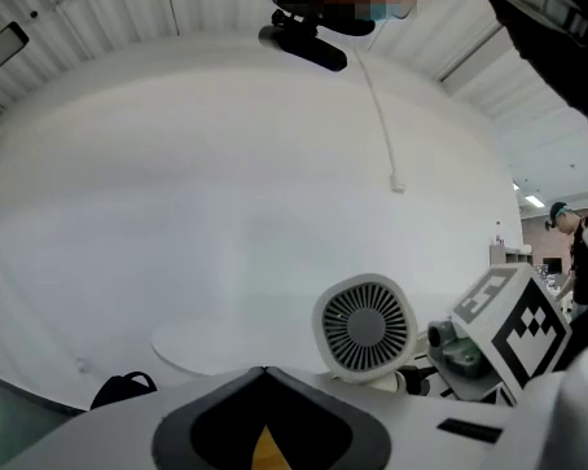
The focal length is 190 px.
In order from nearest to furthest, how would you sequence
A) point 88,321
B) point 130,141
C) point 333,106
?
1. point 88,321
2. point 130,141
3. point 333,106

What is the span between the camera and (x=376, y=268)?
2.901 feet

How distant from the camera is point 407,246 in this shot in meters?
0.94

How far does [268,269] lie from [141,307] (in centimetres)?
57.7

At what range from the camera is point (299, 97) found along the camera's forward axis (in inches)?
37.81

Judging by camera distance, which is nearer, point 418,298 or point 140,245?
point 140,245

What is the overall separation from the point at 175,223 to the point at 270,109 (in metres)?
0.71

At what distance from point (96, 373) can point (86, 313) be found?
311 mm

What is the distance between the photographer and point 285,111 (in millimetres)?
930

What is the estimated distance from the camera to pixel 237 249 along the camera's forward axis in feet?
2.51

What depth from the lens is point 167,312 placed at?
65.9cm

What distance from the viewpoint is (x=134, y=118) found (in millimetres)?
763

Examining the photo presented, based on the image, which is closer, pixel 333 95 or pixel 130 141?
pixel 130 141

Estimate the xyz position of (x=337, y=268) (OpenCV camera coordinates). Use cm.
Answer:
(19.1, 14.4, 84.4)

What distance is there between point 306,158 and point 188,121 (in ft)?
1.94

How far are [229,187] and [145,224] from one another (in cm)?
40.1

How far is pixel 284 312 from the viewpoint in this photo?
0.76 metres

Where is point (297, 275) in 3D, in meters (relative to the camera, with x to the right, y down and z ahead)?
(0.015, 0.166, 0.803)

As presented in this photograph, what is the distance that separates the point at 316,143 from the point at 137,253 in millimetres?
955

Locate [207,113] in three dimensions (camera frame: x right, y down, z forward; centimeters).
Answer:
(-39.5, -61.1, 85.0)

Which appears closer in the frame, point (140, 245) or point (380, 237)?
point (140, 245)

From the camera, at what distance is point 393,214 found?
956 mm

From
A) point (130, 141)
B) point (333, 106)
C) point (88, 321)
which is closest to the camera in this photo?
point (88, 321)
